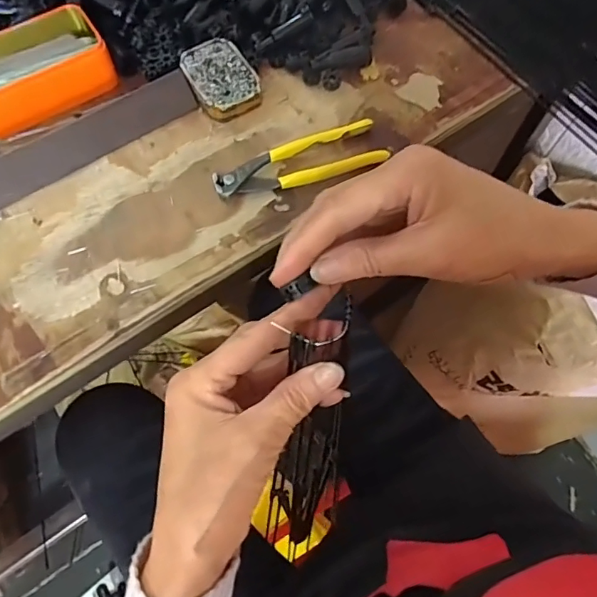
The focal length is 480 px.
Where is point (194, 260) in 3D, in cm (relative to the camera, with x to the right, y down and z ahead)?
(-9.2, -3.4, 42.9)

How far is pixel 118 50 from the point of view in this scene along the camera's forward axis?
0.500 metres

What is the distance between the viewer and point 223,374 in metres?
0.245

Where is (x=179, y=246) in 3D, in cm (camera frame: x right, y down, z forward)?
(-10.8, -4.7, 43.7)

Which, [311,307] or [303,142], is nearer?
[311,307]

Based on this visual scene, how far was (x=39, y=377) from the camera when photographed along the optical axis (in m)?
0.390

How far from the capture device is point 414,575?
386mm

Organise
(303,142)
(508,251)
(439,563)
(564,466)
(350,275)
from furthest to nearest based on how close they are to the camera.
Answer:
(564,466)
(303,142)
(439,563)
(350,275)
(508,251)

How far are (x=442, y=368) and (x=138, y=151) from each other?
55.8cm

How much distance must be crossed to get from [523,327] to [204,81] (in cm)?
47.9

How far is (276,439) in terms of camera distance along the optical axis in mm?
234

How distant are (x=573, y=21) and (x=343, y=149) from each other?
27.5cm

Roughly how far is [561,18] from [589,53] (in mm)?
46

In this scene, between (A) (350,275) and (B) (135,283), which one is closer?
(A) (350,275)

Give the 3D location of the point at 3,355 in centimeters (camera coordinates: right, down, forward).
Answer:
(-24.1, 4.6, 39.3)

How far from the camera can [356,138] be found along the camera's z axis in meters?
0.481

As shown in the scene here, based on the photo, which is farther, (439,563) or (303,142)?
(303,142)

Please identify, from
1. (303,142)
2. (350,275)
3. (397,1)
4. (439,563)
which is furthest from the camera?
(397,1)

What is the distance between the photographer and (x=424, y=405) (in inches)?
19.43

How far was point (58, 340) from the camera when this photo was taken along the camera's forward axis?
0.397m

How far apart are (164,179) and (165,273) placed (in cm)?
10.0

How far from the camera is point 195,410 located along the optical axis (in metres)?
0.240

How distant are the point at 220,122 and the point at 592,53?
386mm
